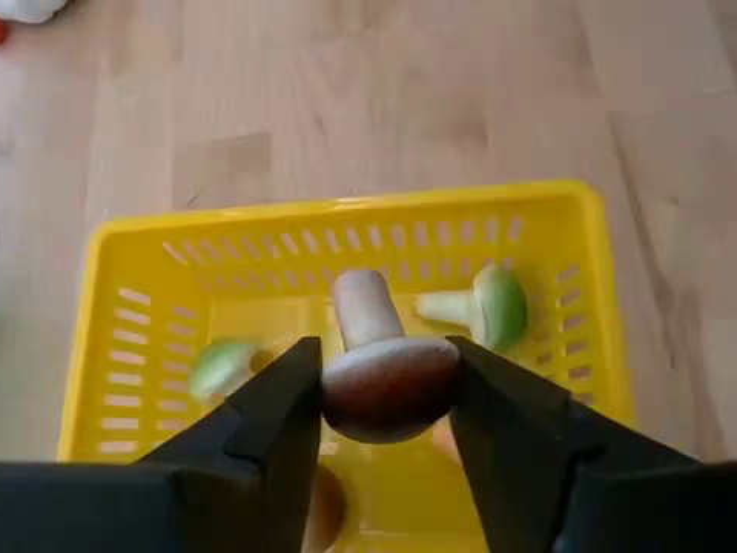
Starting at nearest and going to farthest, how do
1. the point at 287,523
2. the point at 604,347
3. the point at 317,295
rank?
the point at 287,523
the point at 604,347
the point at 317,295

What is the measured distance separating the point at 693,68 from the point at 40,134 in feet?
0.990

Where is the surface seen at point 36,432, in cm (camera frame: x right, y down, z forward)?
(-13.9, 6.5, 19.8)

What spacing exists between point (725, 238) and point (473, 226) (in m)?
0.100

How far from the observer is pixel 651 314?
178mm

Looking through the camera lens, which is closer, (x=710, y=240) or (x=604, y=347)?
(x=604, y=347)

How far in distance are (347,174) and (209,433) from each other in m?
0.163

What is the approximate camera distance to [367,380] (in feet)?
0.276

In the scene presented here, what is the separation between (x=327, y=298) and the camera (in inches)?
7.63

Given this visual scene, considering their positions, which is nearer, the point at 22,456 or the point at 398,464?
the point at 398,464

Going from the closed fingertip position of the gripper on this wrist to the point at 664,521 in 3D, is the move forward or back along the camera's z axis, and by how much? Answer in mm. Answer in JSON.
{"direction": "back", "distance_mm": 64}

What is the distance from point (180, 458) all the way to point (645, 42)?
236 millimetres

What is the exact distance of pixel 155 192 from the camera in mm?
225

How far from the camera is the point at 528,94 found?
0.693ft

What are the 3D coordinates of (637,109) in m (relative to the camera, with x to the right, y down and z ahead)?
(0.106, -0.066, 0.202)

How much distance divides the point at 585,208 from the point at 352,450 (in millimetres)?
109

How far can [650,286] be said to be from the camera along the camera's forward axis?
181 millimetres

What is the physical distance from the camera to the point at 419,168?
8.22 inches

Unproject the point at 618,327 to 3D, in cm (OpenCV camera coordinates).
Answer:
(6.0, 1.2, 12.3)

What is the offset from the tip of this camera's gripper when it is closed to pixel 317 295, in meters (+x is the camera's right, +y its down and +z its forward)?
(-0.024, -0.013, 0.084)

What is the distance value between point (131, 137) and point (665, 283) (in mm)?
239

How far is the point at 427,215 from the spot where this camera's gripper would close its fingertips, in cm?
5.4

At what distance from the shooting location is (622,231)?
0.618ft

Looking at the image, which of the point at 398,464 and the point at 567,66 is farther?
the point at 567,66

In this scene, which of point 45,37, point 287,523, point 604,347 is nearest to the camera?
point 287,523

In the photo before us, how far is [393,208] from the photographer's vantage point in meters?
0.143

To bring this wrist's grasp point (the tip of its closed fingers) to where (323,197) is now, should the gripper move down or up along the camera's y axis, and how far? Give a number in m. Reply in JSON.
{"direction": "up", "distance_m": 0.054}
